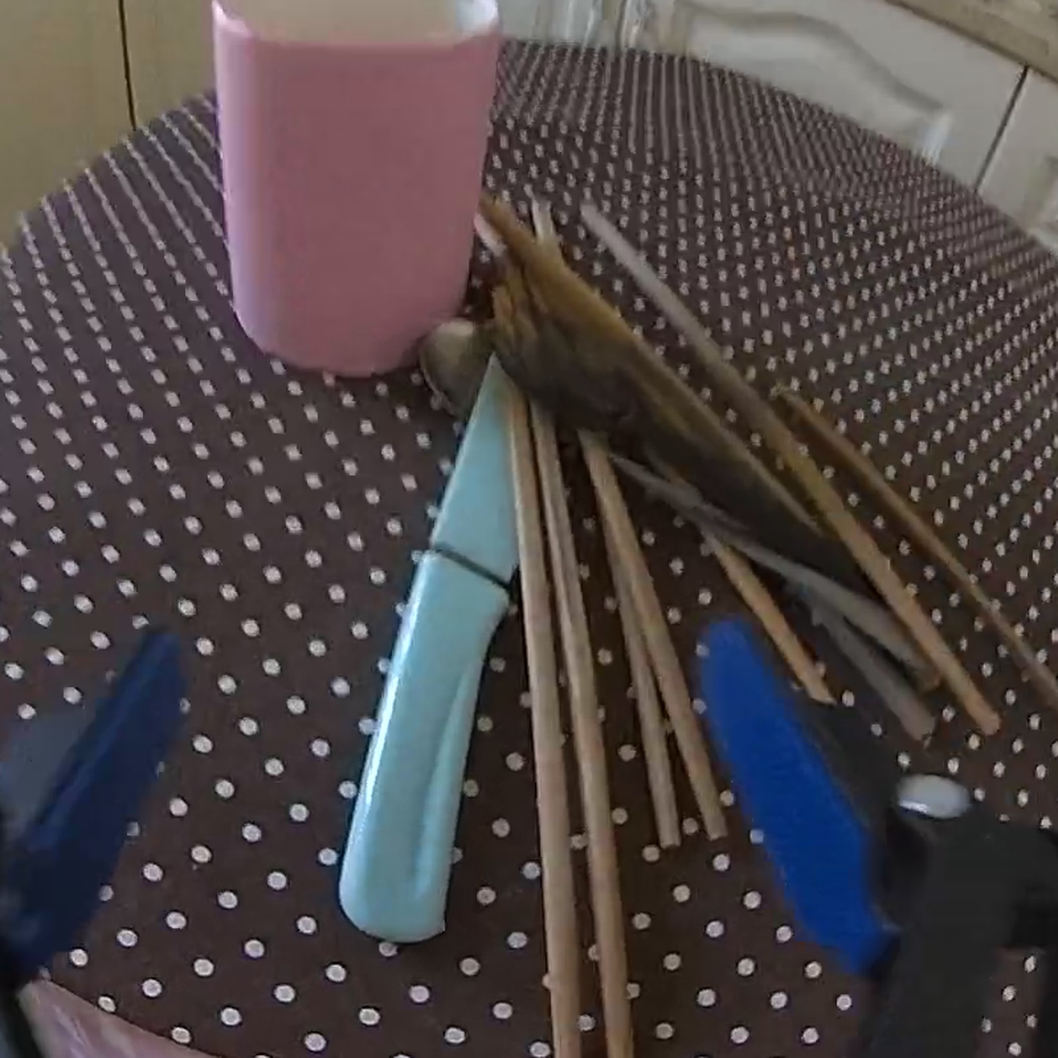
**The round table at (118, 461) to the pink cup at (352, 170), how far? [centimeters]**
10.8 cm

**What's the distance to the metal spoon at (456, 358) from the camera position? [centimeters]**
25.4 cm

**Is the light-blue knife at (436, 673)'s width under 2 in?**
yes

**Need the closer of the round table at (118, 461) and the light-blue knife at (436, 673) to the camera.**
the light-blue knife

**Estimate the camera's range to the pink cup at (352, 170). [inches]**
8.4 in

